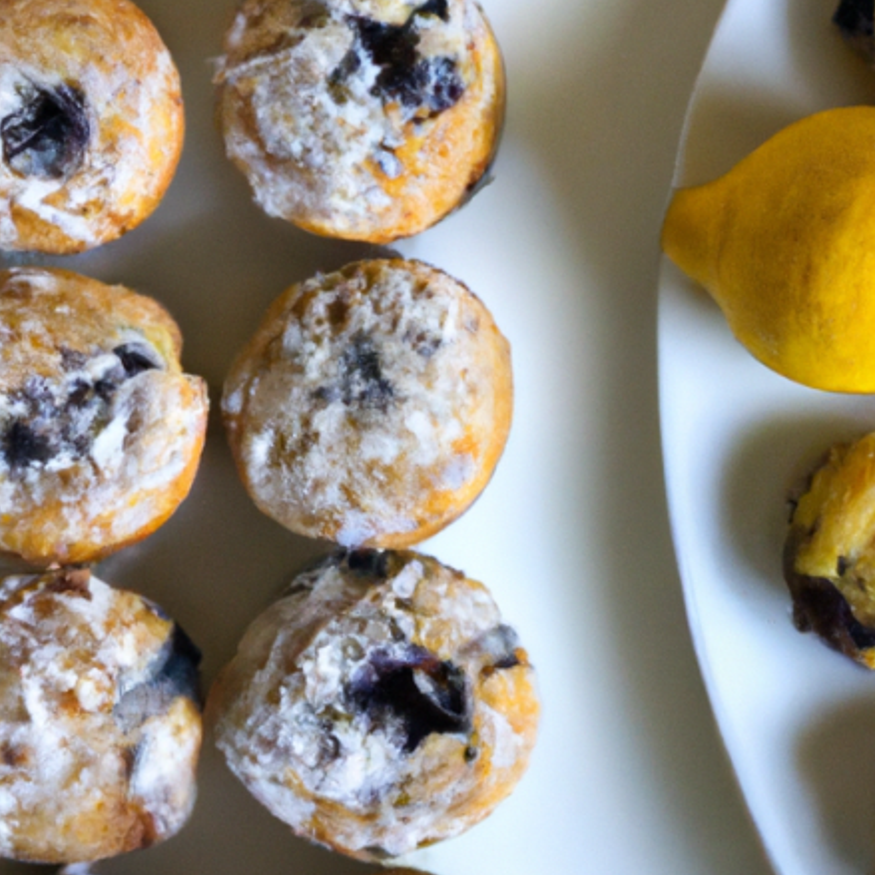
Width across the mini muffin at (377, 706), please. 6.6 cm
Could you work out the distance between the yellow lemon at (860, 248) and the mini muffin at (377, 706)? 14.0 cm
